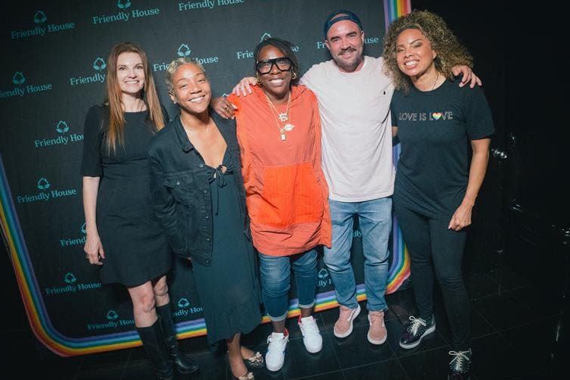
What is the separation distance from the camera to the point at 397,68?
206 cm

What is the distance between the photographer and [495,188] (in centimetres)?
285

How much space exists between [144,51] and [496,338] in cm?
298

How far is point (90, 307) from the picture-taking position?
2586 mm

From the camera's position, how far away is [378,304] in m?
2.44

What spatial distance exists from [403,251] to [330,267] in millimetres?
823

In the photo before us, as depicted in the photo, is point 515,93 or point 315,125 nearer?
point 315,125

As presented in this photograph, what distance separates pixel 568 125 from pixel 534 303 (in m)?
1.35

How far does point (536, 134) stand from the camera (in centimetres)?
260

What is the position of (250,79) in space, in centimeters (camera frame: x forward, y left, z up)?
(208, 21, 67)

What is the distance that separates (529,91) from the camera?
8.73 ft

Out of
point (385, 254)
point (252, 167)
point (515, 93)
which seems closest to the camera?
point (252, 167)

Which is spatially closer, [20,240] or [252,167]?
[252,167]

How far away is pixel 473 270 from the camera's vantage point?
3.07 metres

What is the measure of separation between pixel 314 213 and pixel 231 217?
0.51 meters

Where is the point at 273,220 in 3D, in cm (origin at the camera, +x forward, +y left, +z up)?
(201, 7, -18)

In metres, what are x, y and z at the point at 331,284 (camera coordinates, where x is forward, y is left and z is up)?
(2.79, -0.38, -0.77)

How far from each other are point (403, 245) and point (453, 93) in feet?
4.64

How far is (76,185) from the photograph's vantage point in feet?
7.91

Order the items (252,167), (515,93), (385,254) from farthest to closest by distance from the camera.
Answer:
(515,93)
(385,254)
(252,167)

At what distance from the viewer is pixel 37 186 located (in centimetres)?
239

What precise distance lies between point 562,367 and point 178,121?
2658 mm
